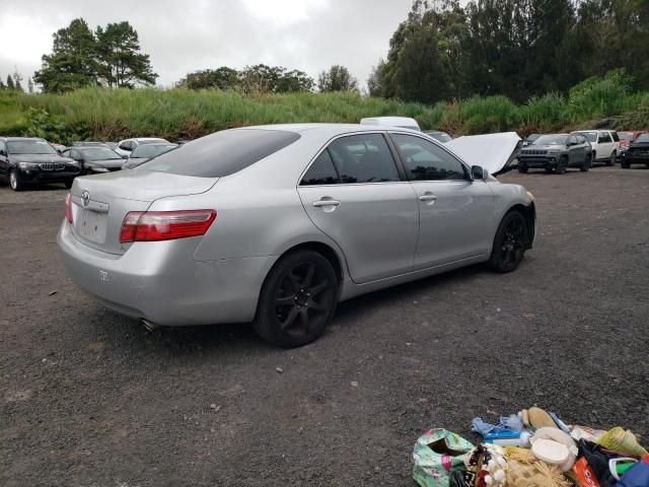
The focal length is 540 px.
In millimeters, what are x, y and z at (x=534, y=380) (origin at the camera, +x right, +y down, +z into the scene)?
(1273, 831, 3277)

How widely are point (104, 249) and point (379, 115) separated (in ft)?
108

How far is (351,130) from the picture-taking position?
4.29 metres

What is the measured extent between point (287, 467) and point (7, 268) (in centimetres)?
495

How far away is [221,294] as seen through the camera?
3.35m

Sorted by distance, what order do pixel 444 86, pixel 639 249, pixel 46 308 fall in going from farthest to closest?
pixel 444 86
pixel 639 249
pixel 46 308

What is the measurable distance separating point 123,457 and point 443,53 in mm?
59612

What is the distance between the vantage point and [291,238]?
356 centimetres

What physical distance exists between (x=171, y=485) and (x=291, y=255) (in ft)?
5.44

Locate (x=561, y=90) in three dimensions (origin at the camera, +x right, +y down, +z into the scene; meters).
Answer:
(18.37, -11.84, 42.03)

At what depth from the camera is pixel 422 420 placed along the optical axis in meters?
2.87

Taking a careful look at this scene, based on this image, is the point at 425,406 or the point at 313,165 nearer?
the point at 425,406

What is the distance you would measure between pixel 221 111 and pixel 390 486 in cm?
2862

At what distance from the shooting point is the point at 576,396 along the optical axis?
3.09 metres

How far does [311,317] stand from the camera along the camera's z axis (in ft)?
12.7

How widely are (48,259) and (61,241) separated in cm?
294

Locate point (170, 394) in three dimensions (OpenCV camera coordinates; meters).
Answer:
(-0.90, 0.88, 3.16)

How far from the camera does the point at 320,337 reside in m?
3.96

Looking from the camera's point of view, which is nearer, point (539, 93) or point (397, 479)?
point (397, 479)

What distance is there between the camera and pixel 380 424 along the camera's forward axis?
2.83 meters

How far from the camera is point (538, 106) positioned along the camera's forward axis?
32.2 metres

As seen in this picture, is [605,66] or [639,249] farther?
[605,66]

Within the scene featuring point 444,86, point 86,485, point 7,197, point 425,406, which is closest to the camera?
point 86,485
